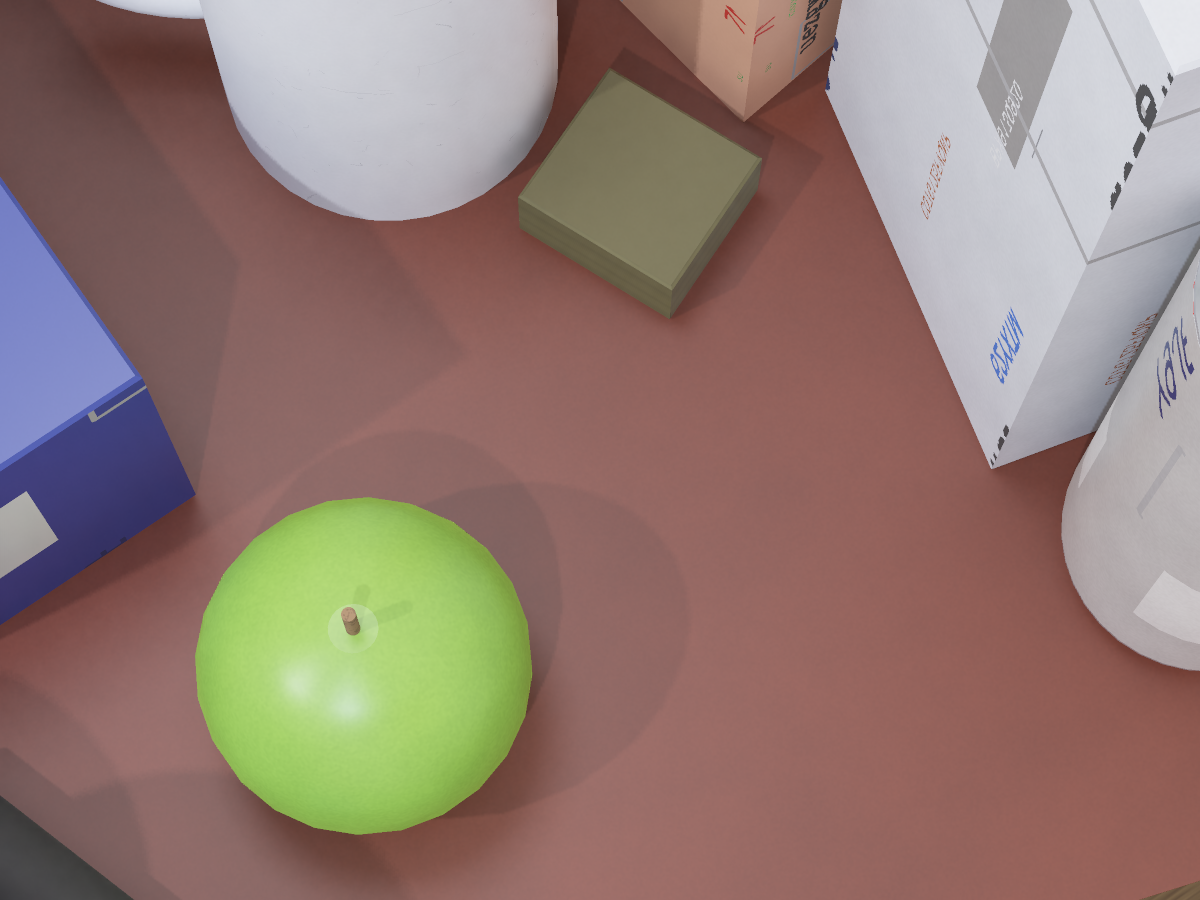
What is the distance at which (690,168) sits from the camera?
1.827 ft

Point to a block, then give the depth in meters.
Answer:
(639, 192), 0.555 meters

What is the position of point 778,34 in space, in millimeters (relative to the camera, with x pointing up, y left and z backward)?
(79, -34, -550)

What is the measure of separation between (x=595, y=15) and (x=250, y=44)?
0.10 metres

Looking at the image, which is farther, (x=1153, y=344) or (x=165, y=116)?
(x=165, y=116)

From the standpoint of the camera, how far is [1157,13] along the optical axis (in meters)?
0.39

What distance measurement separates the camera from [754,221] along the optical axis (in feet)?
1.88

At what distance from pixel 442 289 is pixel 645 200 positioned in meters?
0.04

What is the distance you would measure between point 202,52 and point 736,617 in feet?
0.52

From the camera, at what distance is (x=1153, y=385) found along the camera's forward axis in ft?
1.51

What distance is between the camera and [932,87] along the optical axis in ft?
1.65

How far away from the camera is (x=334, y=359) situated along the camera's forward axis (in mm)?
563

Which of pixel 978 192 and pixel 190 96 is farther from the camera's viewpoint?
pixel 190 96

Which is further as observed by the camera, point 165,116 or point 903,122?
point 165,116

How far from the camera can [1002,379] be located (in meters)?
0.53

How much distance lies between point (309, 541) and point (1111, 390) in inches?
5.93

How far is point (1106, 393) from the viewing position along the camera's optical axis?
0.53m

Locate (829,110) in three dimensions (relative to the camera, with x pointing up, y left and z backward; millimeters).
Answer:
(68, -46, -580)
